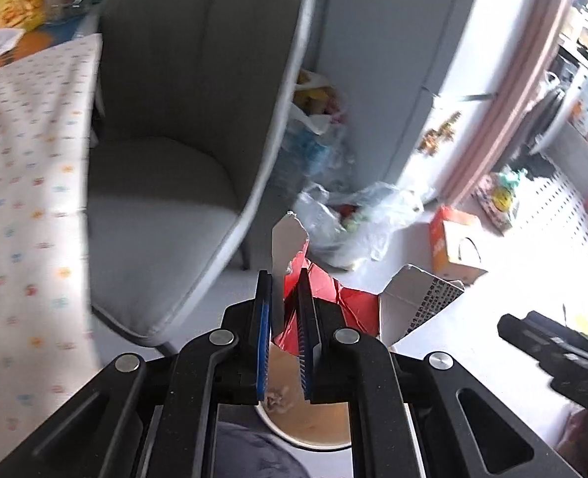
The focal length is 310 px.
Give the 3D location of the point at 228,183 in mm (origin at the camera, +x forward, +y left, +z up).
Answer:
(579, 128, 108)

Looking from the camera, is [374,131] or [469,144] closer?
[374,131]

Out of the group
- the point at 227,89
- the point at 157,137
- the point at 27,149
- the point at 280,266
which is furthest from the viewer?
the point at 157,137

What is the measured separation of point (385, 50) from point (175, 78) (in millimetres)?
589

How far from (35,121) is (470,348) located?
124.6 cm

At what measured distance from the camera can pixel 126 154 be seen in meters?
0.582

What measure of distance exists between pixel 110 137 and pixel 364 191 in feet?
2.375

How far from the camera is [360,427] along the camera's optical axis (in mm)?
53

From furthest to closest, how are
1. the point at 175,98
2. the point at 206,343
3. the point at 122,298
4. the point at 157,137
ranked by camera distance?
the point at 157,137
the point at 175,98
the point at 122,298
the point at 206,343

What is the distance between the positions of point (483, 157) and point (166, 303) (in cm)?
116.3

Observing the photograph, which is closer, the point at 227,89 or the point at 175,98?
the point at 227,89

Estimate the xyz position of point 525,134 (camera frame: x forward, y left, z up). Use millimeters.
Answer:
(1167, -1203, 486)

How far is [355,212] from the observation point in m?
0.998

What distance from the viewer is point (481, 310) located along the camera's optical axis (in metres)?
1.008

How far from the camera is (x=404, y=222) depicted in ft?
2.709

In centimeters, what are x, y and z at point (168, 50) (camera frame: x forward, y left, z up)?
(48.7, 25.0, 37.0)

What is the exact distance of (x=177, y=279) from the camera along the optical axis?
455 millimetres

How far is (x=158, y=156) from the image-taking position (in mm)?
594

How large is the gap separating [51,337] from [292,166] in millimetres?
933

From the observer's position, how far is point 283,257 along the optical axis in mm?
121

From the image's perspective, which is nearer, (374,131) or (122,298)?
(122,298)

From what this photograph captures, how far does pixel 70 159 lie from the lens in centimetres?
18.3

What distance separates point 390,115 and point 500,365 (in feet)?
3.247
